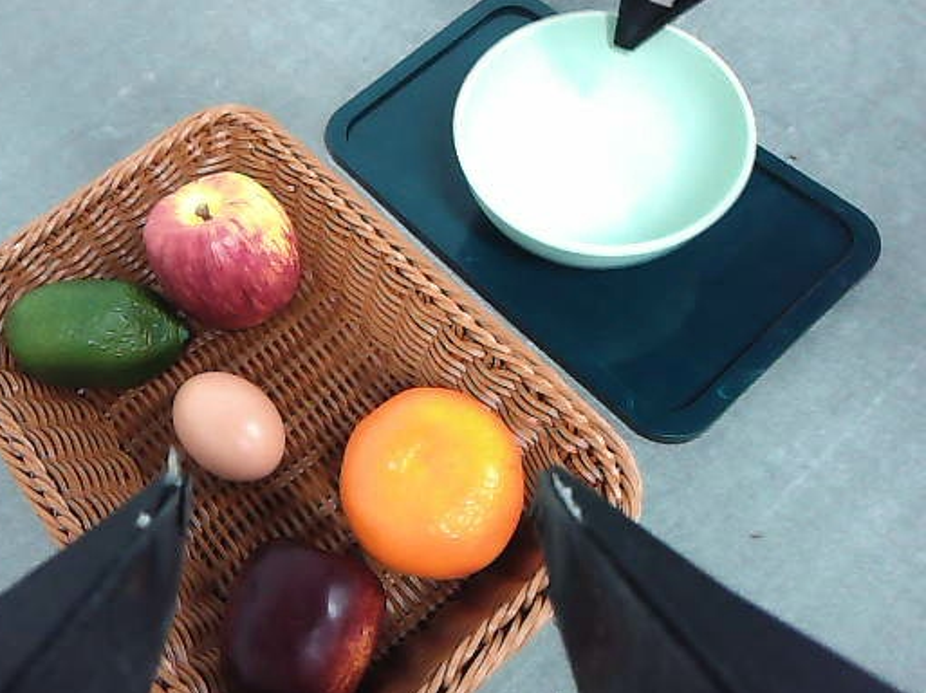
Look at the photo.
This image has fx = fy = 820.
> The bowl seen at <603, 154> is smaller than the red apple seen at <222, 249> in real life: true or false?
false
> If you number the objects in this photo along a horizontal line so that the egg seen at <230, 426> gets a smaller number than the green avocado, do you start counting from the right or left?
right
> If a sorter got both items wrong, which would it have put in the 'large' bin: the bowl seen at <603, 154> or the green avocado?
the green avocado
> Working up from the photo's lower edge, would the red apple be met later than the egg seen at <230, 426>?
yes
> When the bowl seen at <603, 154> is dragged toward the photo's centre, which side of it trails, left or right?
right
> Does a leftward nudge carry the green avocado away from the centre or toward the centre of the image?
away from the centre
